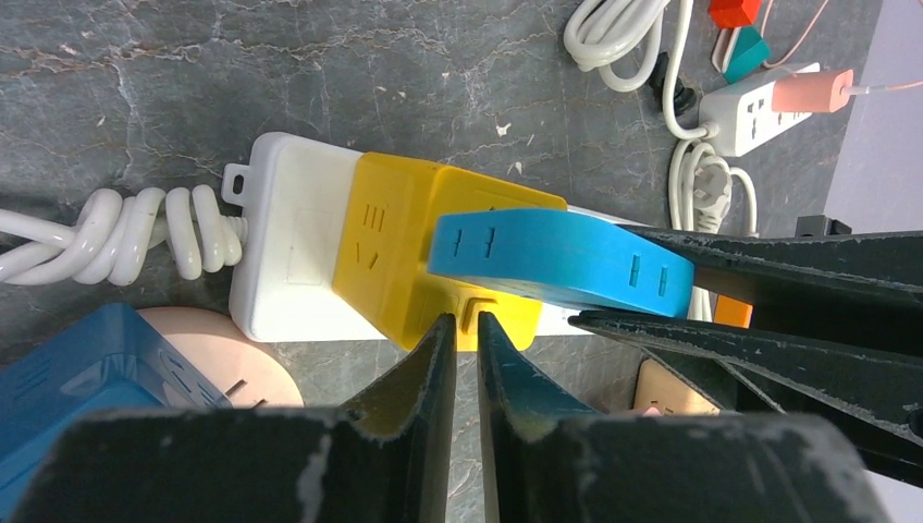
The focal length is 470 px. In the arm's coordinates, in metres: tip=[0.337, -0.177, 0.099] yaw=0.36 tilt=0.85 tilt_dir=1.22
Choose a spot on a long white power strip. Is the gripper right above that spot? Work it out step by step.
Long white power strip: at (288, 233)
Going straight down, the gripper lands at: (344, 260)
Offset right in the image ≈ -0.033 m
Offset up in the image ≈ 0.022 m
Image right, in the arm's axes = (cos(yaw), sin(yaw)) = (cos(0.36), sin(0.36)) = (0.936, 0.352)
Image up, in the arm's axes = (-sin(yaw), cos(yaw)) = (-0.352, 0.936)
Move = offset right * image right + offset up * image up = -0.033 * (0.936, 0.352) + 0.022 * (-0.352, 0.936) = (-0.039, 0.009) m
Target = tip + move = (0.337, -0.177) + (-0.039, 0.009) = (0.298, -0.168) m
Length of the move = sqrt((-0.039)^2 + 0.009^2) = 0.040 m
Lined up (within 0.02 m)? 0.040 >= 0.02, so no
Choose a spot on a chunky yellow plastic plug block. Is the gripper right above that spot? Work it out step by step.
Chunky yellow plastic plug block: at (393, 256)
Going straight down, the gripper lands at: (344, 260)
Offset right in the image ≈ -0.014 m, ignoring height (the point only appears right of the landing spot because of the viewpoint)
Offset up in the image ≈ 0.020 m
Image right, in the arm's axes = (cos(yaw), sin(yaw)) = (cos(0.36), sin(0.36)) = (0.936, 0.352)
Image up, in the arm's axes = (-sin(yaw), cos(yaw)) = (-0.352, 0.936)
Move = offset right * image right + offset up * image up = -0.014 * (0.936, 0.352) + 0.020 * (-0.352, 0.936) = (-0.020, 0.014) m
Target = tip + move = (0.337, -0.177) + (-0.020, 0.014) = (0.317, -0.163) m
Length of the move = sqrt((-0.020)^2 + 0.014^2) = 0.024 m
Lined up (within 0.02 m)? 0.024 >= 0.02, so no
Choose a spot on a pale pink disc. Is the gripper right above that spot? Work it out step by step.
Pale pink disc: at (234, 365)
Going straight down, the gripper lands at: (344, 260)
Offset right in the image ≈ -0.057 m
Offset up in the image ≈ -0.024 m
Image right, in the arm's axes = (cos(yaw), sin(yaw)) = (cos(0.36), sin(0.36)) = (0.936, 0.352)
Image up, in the arm's axes = (-sin(yaw), cos(yaw)) = (-0.352, 0.936)
Move = offset right * image right + offset up * image up = -0.057 * (0.936, 0.352) + (-0.024) * (-0.352, 0.936) = (-0.045, -0.043) m
Target = tip + move = (0.337, -0.177) + (-0.045, -0.043) = (0.292, -0.220) m
Length of the move = sqrt((-0.045)^2 + (-0.043)^2) = 0.062 m
Lined up (within 0.02 m)? 0.062 >= 0.02, so no
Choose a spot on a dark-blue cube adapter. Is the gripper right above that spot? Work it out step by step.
Dark-blue cube adapter: at (76, 365)
Going straight down, the gripper lands at: (344, 260)
Offset right in the image ≈ -0.096 m
Offset up in the image ≈ 0.005 m, ignoring height (the point only appears below the landing spot because of the viewpoint)
Image right, in the arm's axes = (cos(yaw), sin(yaw)) = (cos(0.36), sin(0.36)) = (0.936, 0.352)
Image up, in the arm's axes = (-sin(yaw), cos(yaw)) = (-0.352, 0.936)
Move = offset right * image right + offset up * image up = -0.096 * (0.936, 0.352) + 0.005 * (-0.352, 0.936) = (-0.092, -0.029) m
Target = tip + move = (0.337, -0.177) + (-0.092, -0.029) = (0.245, -0.206) m
Length of the move = sqrt((-0.092)^2 + (-0.029)^2) = 0.096 m
Lined up (within 0.02 m)? 0.096 >= 0.02, so no
